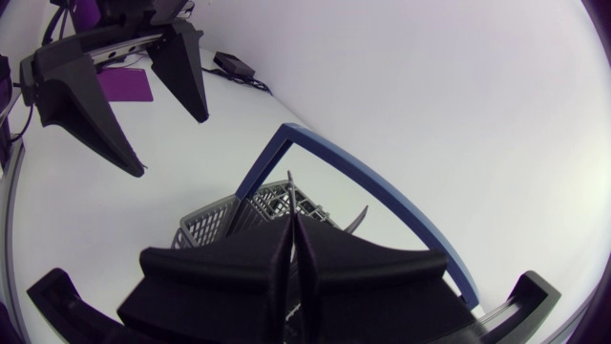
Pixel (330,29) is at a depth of 74.0 centimeters.
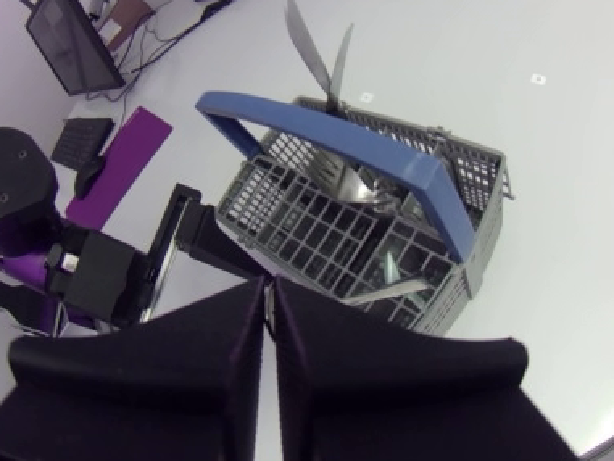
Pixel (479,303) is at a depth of 30.6 centimeters.
